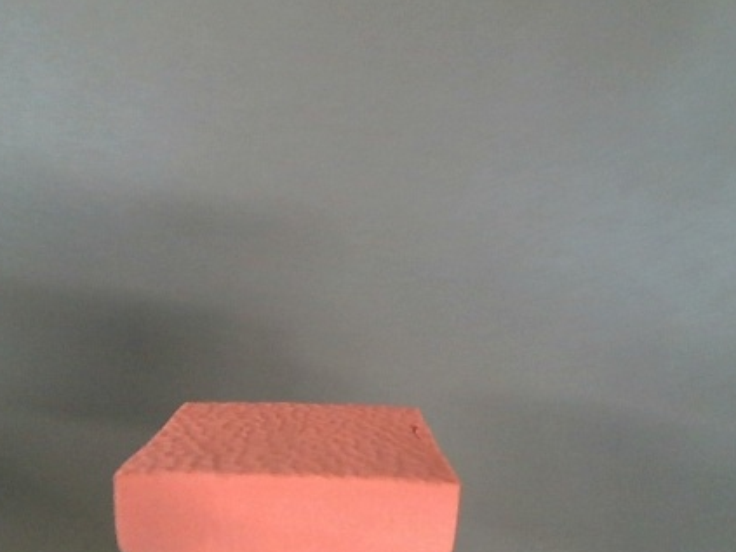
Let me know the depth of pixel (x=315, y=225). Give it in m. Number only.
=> 0.318
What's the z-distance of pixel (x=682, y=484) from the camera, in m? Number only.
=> 0.327
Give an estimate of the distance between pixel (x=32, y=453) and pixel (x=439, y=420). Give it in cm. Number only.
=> 20.4
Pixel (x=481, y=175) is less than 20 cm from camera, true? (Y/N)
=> N
